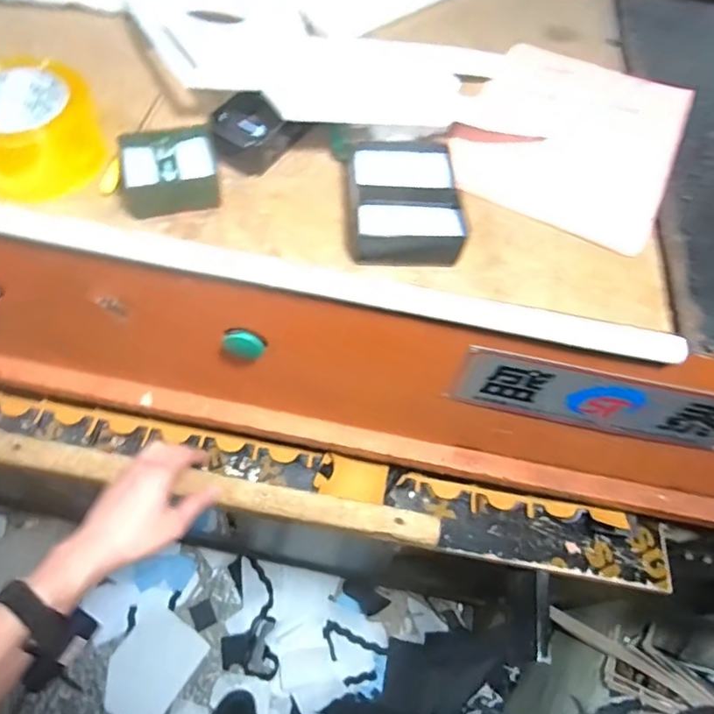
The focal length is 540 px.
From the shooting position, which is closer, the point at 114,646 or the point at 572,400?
the point at 572,400

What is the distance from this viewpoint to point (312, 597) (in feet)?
4.78

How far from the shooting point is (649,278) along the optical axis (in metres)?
0.47

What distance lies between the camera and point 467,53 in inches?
23.62

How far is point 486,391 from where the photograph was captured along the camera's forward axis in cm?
52.8

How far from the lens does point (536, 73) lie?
24.16 inches

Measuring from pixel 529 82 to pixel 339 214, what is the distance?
0.959 feet

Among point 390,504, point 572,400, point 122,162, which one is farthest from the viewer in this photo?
point 390,504

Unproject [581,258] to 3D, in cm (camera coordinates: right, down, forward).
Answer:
(18.8, -8.4, 47.7)

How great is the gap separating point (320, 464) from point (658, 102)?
550 millimetres

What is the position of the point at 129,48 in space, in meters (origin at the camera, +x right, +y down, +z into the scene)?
(-0.236, -0.318, 0.547)

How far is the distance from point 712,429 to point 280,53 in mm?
540

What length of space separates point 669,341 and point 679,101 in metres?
0.31

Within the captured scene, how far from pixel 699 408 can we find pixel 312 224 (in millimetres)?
376

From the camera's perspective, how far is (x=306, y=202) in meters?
0.48

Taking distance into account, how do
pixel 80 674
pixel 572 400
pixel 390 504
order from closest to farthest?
pixel 572 400
pixel 390 504
pixel 80 674

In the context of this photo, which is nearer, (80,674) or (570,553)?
(570,553)

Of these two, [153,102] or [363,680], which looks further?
[363,680]

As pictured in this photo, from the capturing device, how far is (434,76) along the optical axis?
55.9cm

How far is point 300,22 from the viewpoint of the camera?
1.929 ft

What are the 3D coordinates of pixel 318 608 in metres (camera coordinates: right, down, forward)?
(-0.107, 0.672, 1.443)

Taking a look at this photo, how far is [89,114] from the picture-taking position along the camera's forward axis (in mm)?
437

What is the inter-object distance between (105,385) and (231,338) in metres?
0.23
